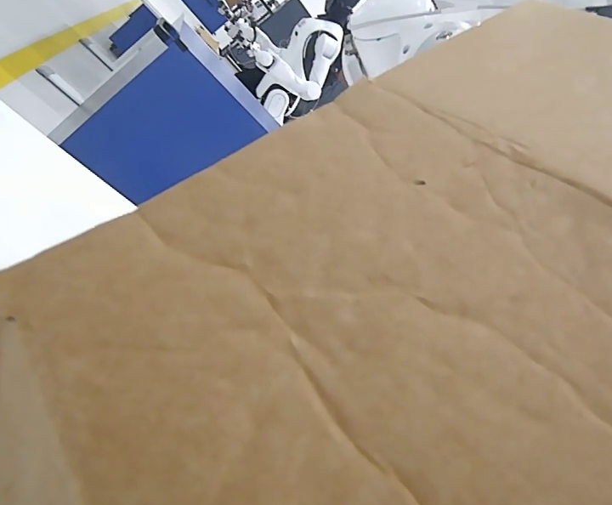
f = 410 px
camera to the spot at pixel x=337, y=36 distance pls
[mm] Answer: About 2164 millimetres from the camera.
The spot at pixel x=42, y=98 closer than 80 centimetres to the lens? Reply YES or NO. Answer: NO
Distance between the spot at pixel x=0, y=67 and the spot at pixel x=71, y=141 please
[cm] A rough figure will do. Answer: It's about 110 centimetres.
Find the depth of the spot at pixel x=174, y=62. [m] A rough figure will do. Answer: It's roughly 0.97 metres from the lens.
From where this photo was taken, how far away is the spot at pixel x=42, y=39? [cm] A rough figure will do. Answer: I'd say 216 centimetres.
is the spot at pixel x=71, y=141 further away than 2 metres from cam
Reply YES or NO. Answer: NO
